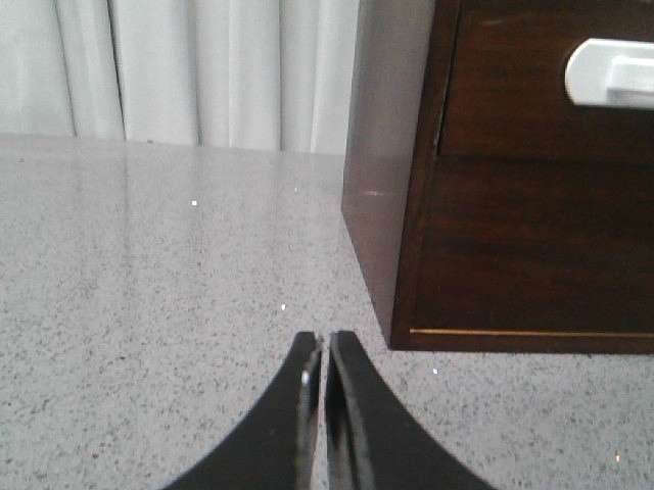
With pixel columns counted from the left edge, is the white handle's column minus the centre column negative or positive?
Positive
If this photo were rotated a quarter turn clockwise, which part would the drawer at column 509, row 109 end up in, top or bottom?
Bottom
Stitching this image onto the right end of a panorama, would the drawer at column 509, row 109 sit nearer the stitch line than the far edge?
No
